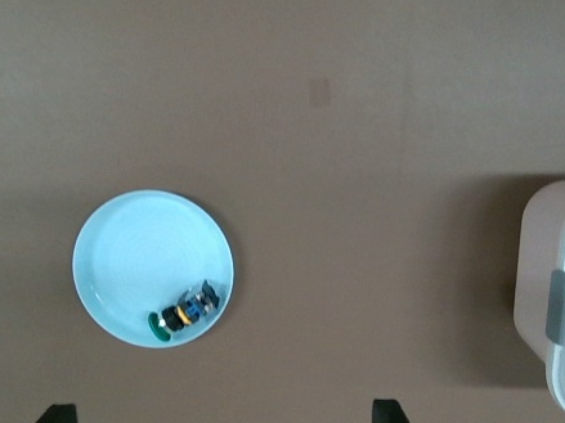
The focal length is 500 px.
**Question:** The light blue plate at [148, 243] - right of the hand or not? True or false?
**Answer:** False

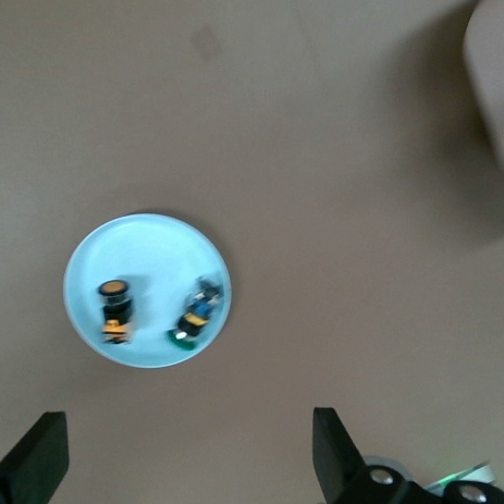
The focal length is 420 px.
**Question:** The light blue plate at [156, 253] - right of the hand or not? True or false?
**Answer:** False

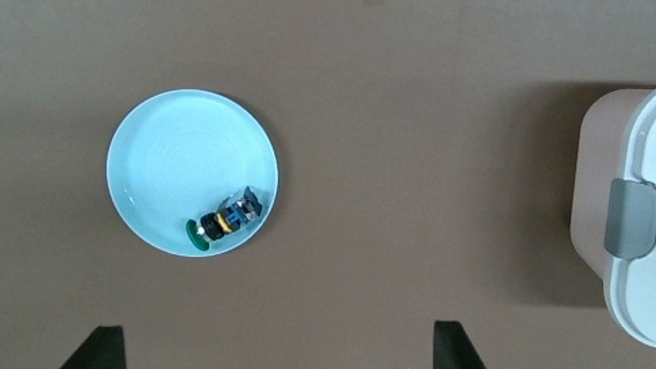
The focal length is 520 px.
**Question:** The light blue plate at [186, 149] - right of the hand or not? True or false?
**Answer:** False

